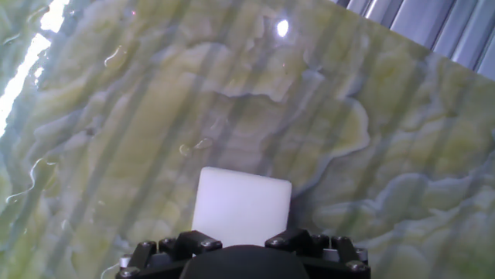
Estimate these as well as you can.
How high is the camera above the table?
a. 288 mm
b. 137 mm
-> a
